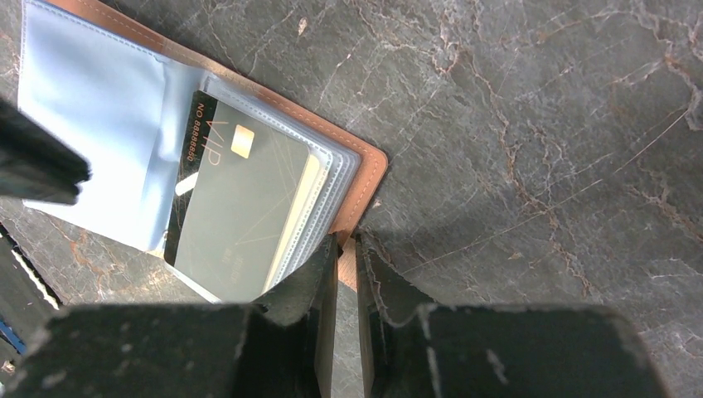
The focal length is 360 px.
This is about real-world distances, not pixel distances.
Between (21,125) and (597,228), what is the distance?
18.3cm

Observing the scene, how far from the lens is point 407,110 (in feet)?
0.431

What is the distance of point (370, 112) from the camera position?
135mm

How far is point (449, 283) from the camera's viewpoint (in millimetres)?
151

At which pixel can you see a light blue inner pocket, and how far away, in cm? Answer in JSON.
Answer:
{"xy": [99, 124], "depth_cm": 14.9}

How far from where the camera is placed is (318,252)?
0.118 m

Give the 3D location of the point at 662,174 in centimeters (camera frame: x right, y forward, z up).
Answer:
(10.3, 11.7, 0.8)

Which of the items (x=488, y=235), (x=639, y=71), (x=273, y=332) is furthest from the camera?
(x=488, y=235)

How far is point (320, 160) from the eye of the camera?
4.98 inches

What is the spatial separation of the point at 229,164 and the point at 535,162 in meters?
0.114

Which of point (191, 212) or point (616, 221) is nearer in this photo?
point (616, 221)

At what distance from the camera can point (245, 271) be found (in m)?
0.153

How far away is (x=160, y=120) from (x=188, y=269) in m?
0.067

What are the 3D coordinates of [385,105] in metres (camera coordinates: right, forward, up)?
(0.013, 0.133, 0.035)

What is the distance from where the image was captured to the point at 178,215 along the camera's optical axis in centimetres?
15.7

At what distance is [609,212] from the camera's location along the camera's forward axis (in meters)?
0.125

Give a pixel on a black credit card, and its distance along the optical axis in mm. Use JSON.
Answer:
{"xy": [240, 207], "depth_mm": 144}

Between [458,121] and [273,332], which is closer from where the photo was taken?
[273,332]

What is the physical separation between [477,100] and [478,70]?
0.40 inches
